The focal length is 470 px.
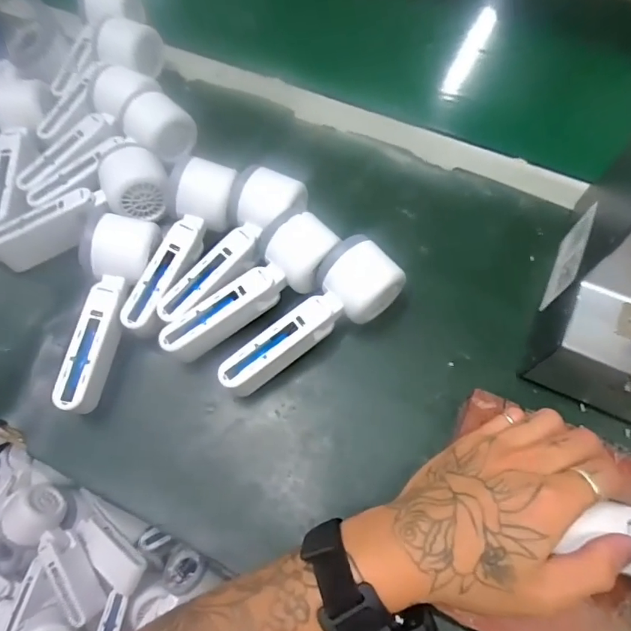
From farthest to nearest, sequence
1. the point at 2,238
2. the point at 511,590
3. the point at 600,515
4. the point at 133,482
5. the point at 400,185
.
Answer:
the point at 400,185
the point at 2,238
the point at 133,482
the point at 600,515
the point at 511,590

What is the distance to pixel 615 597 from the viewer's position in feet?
0.931

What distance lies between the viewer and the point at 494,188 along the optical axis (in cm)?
43.1

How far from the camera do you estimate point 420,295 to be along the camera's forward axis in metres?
0.410

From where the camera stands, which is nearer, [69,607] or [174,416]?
[174,416]

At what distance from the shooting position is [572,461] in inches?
10.57

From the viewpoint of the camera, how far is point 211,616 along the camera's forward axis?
0.264 m

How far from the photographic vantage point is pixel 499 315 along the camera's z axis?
40.6 cm

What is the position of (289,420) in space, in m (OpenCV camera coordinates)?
(-0.021, 0.084, 0.372)

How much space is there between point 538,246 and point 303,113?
0.267m

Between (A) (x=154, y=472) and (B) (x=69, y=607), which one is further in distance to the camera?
(B) (x=69, y=607)

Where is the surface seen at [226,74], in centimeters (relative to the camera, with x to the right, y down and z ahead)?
(-9.9, -26.8, 51.8)

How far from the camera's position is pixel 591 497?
0.253 metres

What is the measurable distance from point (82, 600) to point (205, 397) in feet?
1.075

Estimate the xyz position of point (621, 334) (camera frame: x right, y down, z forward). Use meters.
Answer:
(0.200, 0.012, 0.306)

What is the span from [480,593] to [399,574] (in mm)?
43

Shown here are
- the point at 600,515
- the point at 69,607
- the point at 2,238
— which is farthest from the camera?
the point at 69,607

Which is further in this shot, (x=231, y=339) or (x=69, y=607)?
(x=69, y=607)

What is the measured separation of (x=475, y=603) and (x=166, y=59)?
1.886 feet

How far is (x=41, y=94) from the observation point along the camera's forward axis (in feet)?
1.501

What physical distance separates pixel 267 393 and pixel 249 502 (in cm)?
8.3

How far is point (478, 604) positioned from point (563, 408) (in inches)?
7.11

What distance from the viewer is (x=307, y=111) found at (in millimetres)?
486
